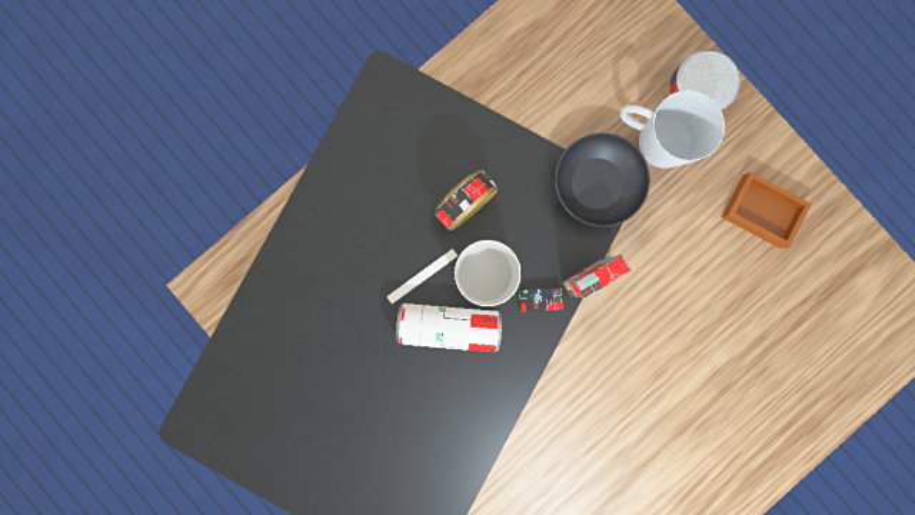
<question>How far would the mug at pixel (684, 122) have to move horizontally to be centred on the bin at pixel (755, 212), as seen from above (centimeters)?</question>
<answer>16 centimeters.</answer>
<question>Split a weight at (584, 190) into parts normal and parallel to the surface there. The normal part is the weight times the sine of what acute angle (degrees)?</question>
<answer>90 deg.</answer>
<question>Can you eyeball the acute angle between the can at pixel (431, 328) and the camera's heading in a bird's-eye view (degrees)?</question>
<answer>83 deg.</answer>
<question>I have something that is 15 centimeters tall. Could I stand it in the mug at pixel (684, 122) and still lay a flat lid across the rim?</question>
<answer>No.</answer>
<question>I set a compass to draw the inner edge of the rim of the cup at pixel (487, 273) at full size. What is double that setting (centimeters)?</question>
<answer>8 centimeters.</answer>
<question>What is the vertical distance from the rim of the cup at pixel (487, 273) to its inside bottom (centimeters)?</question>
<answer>7 centimeters.</answer>
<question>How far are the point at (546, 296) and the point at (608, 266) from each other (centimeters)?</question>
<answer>11 centimeters.</answer>
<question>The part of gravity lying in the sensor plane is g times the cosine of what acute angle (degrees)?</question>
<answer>87 deg.</answer>
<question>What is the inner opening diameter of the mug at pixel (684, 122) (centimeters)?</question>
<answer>9 centimeters.</answer>
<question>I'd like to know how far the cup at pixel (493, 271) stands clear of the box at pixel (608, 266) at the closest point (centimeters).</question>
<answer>6 centimeters.</answer>
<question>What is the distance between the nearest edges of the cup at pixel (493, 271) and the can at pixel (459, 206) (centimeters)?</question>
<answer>3 centimeters.</answer>
